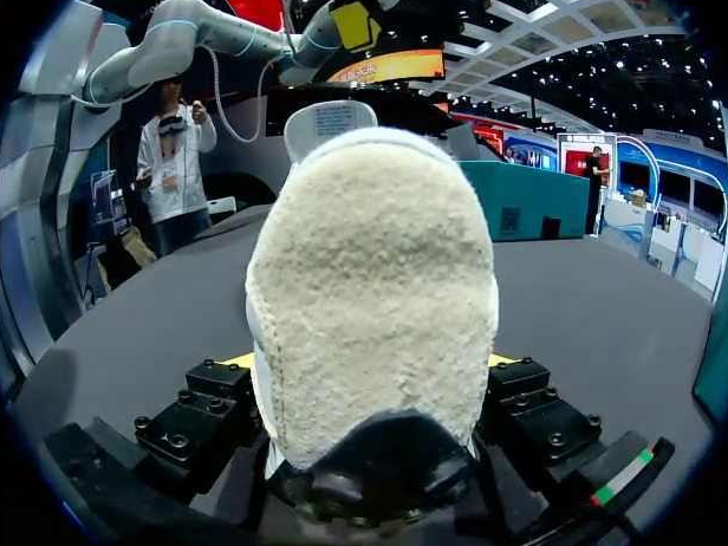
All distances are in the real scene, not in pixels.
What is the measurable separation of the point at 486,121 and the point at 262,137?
230.57 inches

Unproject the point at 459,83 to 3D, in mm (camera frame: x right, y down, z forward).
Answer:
(2469, -4853, 4744)

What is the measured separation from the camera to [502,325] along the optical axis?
0.18 m

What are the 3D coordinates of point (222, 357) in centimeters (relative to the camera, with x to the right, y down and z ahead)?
(-10.3, 6.3, 15.6)

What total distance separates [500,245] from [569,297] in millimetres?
187

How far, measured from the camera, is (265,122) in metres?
2.13

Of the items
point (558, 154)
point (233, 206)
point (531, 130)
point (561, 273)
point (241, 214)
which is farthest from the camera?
point (531, 130)

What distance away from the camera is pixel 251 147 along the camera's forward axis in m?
2.20

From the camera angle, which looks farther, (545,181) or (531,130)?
(531,130)

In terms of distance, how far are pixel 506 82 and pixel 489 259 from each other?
7.37 m

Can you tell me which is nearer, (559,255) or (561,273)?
(561,273)

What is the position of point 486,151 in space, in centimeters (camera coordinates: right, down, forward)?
(144.2, -140.5, 244.0)

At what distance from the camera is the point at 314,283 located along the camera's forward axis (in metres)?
0.06

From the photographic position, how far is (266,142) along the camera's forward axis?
2.21 metres

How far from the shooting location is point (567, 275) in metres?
0.26

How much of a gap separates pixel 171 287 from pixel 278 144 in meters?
2.47

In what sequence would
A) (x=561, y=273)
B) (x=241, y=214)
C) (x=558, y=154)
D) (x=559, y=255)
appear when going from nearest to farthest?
(x=561, y=273) < (x=559, y=255) < (x=241, y=214) < (x=558, y=154)

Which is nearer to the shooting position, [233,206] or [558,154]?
[233,206]

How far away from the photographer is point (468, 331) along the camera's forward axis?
0.188ft

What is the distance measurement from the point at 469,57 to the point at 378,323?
22.017 ft

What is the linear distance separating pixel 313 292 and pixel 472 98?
7.29m

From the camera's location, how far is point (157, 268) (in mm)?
315

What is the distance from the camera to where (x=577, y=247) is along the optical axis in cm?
36.1
